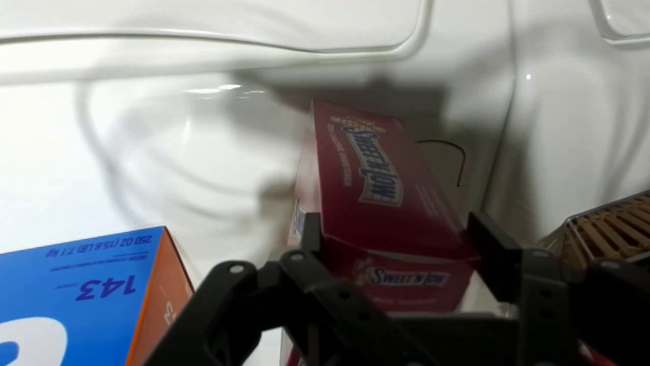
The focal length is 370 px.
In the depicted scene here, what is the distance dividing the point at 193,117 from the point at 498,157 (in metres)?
0.283

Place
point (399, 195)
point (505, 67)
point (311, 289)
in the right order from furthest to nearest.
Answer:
point (505, 67)
point (399, 195)
point (311, 289)

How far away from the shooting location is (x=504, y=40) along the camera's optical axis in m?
0.307

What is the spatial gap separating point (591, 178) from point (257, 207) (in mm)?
354

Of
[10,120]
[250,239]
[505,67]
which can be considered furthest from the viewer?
[250,239]

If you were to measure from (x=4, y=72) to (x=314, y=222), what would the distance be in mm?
253

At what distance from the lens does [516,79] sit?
32.5cm

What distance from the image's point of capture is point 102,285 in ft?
0.896

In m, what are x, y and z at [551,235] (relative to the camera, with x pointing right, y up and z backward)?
(0.262, -0.059, -0.436)

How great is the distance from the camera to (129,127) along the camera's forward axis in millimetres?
285

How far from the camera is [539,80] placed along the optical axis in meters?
0.329

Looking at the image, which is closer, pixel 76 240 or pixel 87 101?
pixel 87 101

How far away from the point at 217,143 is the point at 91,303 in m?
0.145

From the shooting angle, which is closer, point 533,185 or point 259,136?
point 259,136

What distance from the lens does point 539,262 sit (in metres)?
0.117

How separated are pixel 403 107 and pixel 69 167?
0.273 m

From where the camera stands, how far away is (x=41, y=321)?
24.9 centimetres

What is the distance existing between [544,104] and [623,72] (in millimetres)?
78

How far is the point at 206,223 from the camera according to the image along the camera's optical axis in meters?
0.342

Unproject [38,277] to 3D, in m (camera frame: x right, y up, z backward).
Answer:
(-0.220, -0.070, -0.284)

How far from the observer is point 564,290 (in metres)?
0.096

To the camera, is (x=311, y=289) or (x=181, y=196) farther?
(x=181, y=196)

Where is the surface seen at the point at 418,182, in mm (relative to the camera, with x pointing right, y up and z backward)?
(45, 1, -184)
